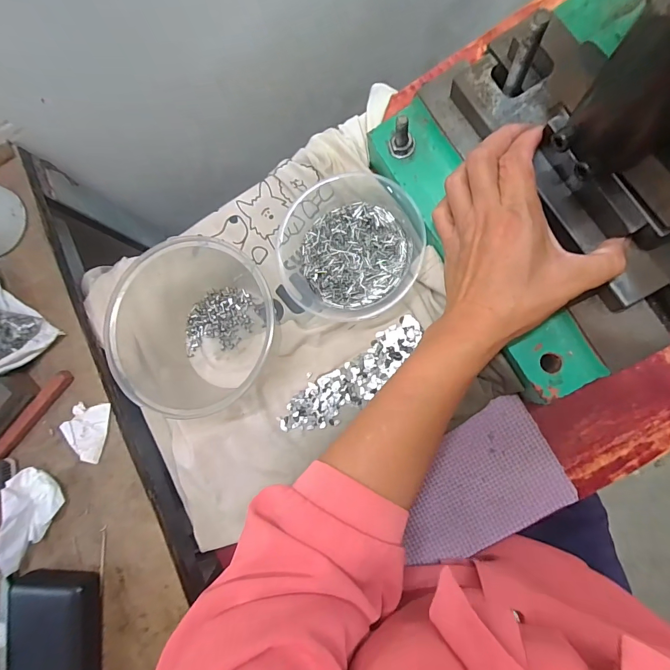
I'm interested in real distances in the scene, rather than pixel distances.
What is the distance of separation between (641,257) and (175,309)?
38.6 cm

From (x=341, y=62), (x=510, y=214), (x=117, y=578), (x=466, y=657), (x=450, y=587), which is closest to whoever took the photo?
(x=466, y=657)

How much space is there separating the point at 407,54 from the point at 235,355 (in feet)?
1.573

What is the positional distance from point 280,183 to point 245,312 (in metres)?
0.134

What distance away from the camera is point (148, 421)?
38.3cm

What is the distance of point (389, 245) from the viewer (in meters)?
0.332

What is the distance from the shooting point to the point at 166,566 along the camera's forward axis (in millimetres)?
331

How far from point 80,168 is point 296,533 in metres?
0.480

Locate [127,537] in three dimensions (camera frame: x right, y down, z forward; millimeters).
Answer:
(-185, 181, 343)

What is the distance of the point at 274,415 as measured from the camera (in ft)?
1.168

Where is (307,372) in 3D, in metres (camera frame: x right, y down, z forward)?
(-0.025, 0.035, 0.355)

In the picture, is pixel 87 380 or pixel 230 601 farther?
pixel 87 380

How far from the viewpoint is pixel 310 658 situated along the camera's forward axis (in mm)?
183

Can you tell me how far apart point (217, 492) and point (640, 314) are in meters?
0.370

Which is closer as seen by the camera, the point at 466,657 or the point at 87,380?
the point at 466,657

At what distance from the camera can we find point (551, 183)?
261 millimetres

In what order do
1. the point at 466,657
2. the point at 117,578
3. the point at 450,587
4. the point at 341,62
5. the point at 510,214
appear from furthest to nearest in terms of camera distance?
the point at 341,62 > the point at 117,578 > the point at 510,214 > the point at 450,587 > the point at 466,657

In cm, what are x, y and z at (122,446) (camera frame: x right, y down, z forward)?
(-19.8, 10.4, 35.8)

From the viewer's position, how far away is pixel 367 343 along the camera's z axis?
345 mm

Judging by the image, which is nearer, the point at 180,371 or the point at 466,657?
the point at 466,657

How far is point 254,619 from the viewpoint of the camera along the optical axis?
0.194m

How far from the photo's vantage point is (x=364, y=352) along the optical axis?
0.344 meters

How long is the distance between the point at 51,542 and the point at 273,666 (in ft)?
0.981
